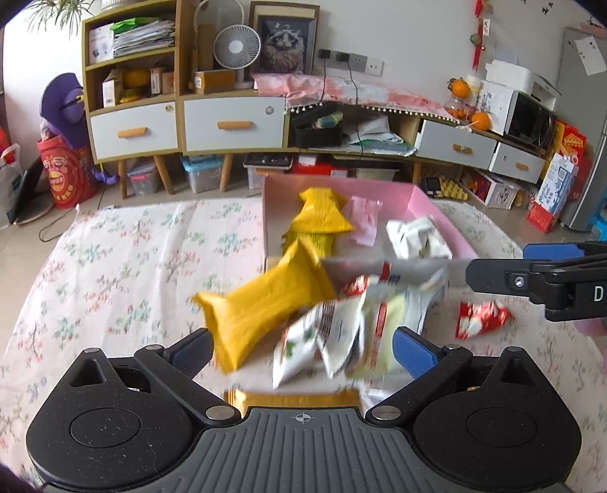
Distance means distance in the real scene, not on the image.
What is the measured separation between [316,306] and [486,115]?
1.46 meters

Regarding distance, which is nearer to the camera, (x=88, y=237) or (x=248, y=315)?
(x=248, y=315)

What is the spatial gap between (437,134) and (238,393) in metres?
1.20

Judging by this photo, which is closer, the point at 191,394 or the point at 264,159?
the point at 191,394

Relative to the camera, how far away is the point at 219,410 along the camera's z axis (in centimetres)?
6.0

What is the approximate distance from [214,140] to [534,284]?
3.401 ft

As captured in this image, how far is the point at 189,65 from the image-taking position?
807 mm

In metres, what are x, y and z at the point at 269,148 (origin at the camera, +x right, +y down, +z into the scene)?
(-0.128, -0.421, 0.988)

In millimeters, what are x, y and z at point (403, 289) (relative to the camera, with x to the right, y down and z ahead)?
(76, 21, 209)

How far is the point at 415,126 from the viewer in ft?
3.32

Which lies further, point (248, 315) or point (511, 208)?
point (511, 208)

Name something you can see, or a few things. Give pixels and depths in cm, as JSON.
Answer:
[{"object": "yellow packet", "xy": [262, 314], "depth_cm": 21.1}, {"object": "floral cloth", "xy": [125, 265], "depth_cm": 29.6}, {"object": "red wrapper", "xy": [482, 318], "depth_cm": 24.6}, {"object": "pink box", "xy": [421, 199], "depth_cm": 41.8}, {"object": "white pack", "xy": [417, 235], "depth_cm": 31.3}, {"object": "pink pack", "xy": [364, 220], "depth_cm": 35.5}]

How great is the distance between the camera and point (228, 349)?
21.6 cm

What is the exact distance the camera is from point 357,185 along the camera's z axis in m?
0.42

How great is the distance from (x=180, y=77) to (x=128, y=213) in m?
0.69

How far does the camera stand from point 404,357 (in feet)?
0.37

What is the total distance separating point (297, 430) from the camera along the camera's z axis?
5.5 centimetres

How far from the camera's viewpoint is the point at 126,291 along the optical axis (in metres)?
0.27
